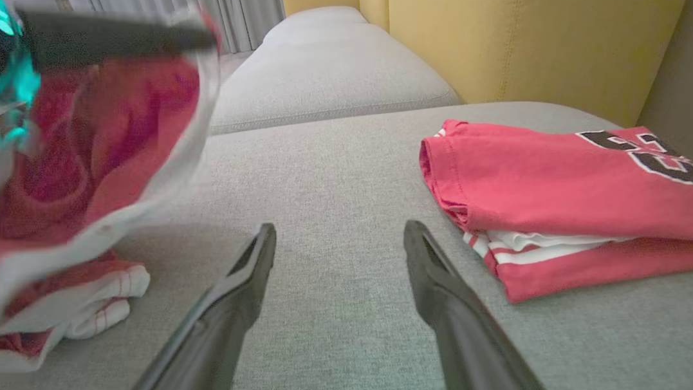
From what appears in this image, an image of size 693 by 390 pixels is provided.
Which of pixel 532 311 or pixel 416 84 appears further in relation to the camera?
pixel 416 84

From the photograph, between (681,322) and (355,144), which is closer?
(681,322)

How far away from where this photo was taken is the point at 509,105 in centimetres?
45.4

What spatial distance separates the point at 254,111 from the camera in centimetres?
60.7

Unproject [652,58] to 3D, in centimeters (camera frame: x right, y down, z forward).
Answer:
(51.6, -23.1, 53.5)

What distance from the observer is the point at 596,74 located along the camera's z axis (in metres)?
0.54

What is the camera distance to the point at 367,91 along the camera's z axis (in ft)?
2.02

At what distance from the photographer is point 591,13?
19.17 inches

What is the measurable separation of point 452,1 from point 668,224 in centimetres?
66.9

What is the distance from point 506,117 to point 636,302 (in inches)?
10.90

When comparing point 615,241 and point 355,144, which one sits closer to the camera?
point 615,241

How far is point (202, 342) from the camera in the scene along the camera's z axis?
0.206 ft

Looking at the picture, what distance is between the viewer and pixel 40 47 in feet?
0.35

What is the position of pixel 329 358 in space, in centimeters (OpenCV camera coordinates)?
(-0.9, 8.4, 16.0)

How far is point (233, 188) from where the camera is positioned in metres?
0.29

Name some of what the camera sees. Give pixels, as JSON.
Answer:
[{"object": "red-and-white garment", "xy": [103, 136]}]

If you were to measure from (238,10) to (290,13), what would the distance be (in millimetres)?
1075

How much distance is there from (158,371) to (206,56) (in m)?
0.15
